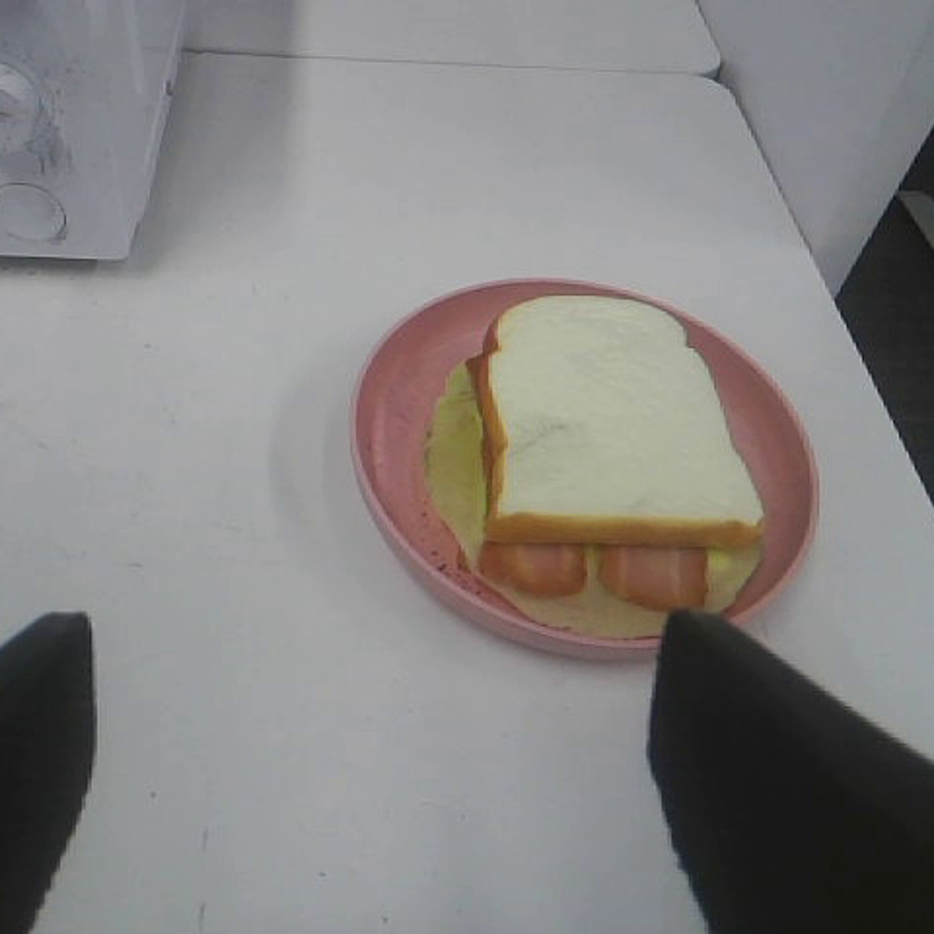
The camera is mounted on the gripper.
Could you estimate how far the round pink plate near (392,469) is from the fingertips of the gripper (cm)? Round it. 32
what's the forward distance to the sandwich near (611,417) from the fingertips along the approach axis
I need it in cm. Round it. 28
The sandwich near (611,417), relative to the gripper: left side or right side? right
